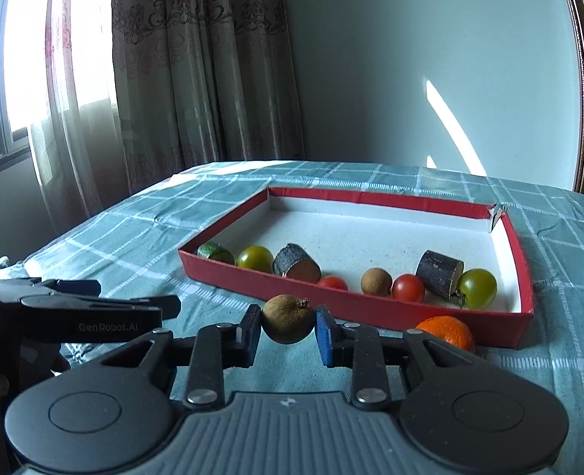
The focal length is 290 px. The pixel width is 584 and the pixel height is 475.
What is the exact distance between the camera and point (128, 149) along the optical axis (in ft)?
2.63

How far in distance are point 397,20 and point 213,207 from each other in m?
1.02

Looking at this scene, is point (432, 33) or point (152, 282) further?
point (432, 33)

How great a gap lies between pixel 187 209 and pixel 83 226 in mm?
250

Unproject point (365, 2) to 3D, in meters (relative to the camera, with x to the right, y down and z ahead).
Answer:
(0.303, -0.955, 0.854)

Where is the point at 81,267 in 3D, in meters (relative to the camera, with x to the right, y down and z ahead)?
(-0.295, 0.040, 0.325)

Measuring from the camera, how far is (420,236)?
30.8 centimetres

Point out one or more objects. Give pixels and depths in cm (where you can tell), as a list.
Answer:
- red box (524,271): 18.4 cm
- small brown fruit (287,319): 11.5 cm
- tan round fruit (376,282): 22.0 cm
- dark cut chunks (297,257): 23.7 cm
- red tomato (332,283): 21.9 cm
- orange (447,333)

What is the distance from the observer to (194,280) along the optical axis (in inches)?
11.18

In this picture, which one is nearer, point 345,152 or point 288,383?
point 288,383

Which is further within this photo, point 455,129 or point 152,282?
point 455,129

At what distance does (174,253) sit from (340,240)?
0.20 meters

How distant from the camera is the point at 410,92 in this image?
94.2 cm

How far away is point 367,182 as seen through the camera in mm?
502

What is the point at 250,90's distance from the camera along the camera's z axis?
1.13 metres

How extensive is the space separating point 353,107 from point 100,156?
101.3 cm

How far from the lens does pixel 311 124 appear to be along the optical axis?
1308mm

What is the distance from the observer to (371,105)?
1079mm
